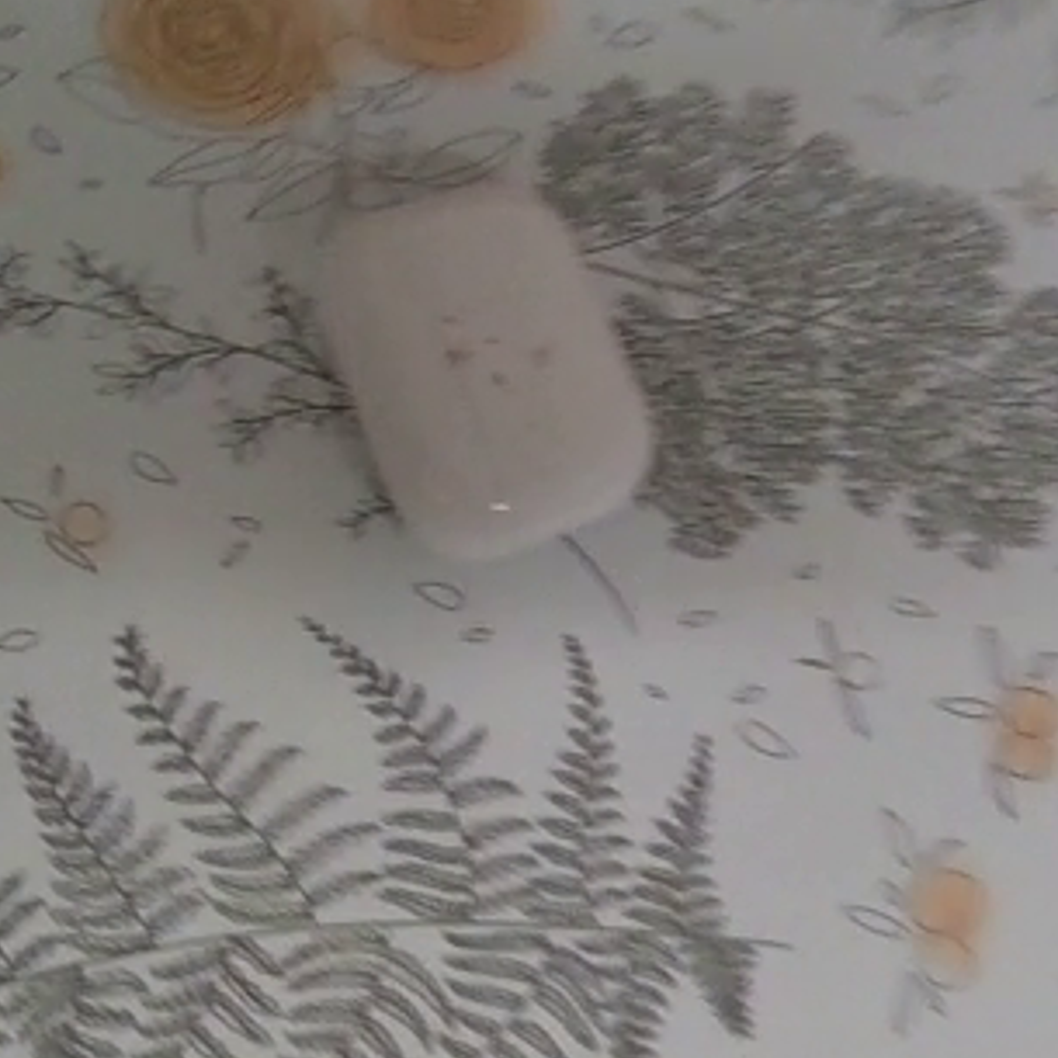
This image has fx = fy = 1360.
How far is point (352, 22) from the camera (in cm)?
24.2
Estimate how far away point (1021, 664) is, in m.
0.240
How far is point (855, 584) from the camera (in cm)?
23.8
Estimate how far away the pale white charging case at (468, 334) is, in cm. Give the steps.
Real size ~ 5.9 cm
Opposite edges: (414, 202), (551, 536)
Size in the image = sqrt((551 - 414)**2 + (536 - 202)**2) = 361 px
Distance = focal length * real size / size in the image = 1360 * 5.9 / 361 = 22.2 cm
